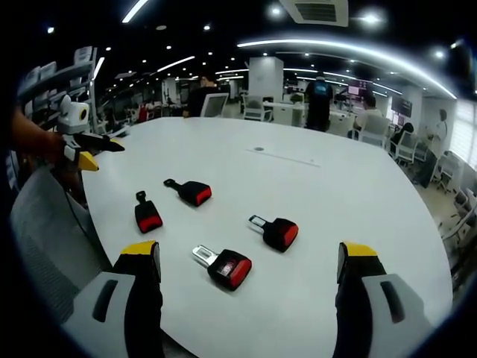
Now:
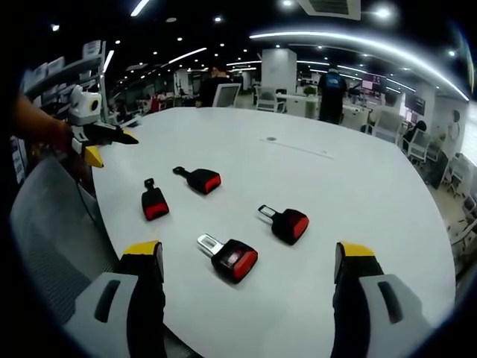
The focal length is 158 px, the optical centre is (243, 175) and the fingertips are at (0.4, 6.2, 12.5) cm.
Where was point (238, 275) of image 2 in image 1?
[234, 283]
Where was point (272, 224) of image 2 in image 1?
[263, 233]
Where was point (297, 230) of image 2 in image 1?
[288, 238]
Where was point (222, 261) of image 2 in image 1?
[218, 271]
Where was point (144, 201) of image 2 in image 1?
[137, 214]
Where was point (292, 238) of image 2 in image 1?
[283, 246]
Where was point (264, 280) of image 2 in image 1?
[259, 287]
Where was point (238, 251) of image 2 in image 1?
[233, 260]
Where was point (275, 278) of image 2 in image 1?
[269, 284]
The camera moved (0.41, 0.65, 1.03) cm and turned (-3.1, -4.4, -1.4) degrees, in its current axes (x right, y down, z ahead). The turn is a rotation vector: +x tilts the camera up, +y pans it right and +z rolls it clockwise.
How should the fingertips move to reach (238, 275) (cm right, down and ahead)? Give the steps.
Match in image 1: (234, 283)
Lens distortion: too large to triangulate
Depth ≈ 16.5 cm
Right of the camera ≈ -0.5 cm
Down from the camera ≈ 12.2 cm
Offset = (right, down, depth) - fingertips = (-0.5, 12.2, 16.5) - (0.4, 6.2, 12.5) = (-0.9, 6.0, 4.0) cm
Between the fingers? no
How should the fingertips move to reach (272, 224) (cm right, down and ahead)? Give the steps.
Match in image 1: (263, 233)
Lens distortion: small
Without the rotation = (263, 233) rotated by (3.1, 4.4, 1.4) degrees = (274, 225)
Shift in x = 274 - 272 = 2 px, too small to triangulate
Depth ≈ 23.9 cm
Right of the camera ≈ 4.6 cm
Down from the camera ≈ 7.6 cm
Offset = (right, down, depth) - fingertips = (4.6, 7.6, 23.9) - (0.4, 6.2, 12.5) = (4.2, 1.4, 11.4) cm
Between the fingers? no
